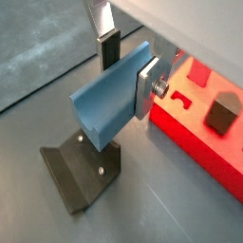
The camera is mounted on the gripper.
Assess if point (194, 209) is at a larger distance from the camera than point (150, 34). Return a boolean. false
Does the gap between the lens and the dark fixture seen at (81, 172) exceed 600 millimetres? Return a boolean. false
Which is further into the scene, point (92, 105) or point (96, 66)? point (96, 66)
